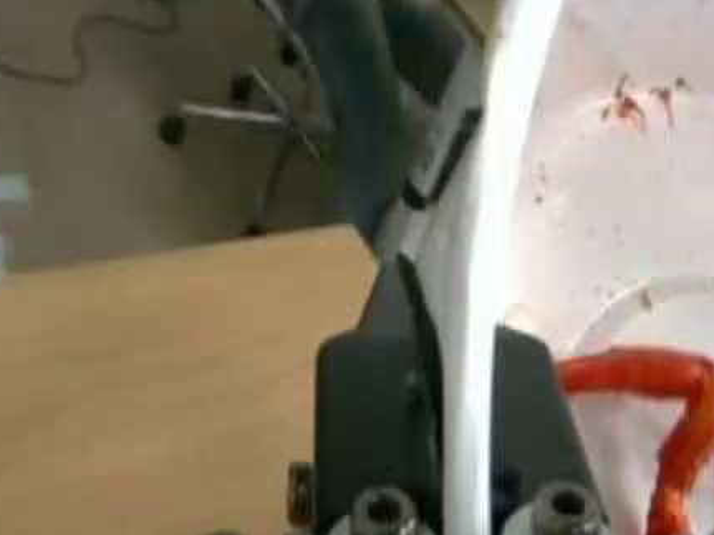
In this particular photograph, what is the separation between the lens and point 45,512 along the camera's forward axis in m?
0.57

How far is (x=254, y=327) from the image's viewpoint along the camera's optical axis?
78.7 centimetres

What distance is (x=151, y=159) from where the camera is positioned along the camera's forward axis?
7.548 feet

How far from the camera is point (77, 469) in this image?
1.978 feet

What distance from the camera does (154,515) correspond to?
0.61 m

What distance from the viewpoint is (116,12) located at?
268.2 cm

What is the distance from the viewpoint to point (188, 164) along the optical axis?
2.35 meters

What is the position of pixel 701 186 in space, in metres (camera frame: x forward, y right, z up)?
(0.223, 0.095, 0.017)

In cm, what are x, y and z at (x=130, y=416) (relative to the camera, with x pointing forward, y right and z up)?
(65.5, -18.7, -9.3)

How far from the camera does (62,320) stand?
68.7cm

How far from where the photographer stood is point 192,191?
2.28 m

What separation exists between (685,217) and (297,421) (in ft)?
1.78

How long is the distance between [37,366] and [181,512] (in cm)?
15.1

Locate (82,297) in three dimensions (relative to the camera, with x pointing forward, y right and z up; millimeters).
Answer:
(711, -246, -20)
